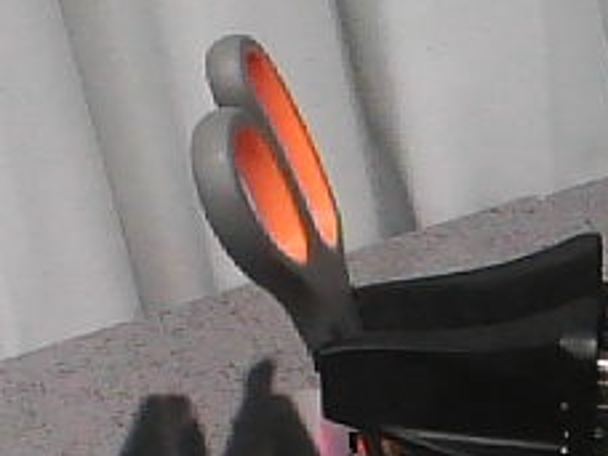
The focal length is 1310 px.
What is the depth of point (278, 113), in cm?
34.5
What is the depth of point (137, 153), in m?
0.65
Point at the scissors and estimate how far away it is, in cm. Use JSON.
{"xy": [262, 182], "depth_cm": 32.1}
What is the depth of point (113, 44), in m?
0.63
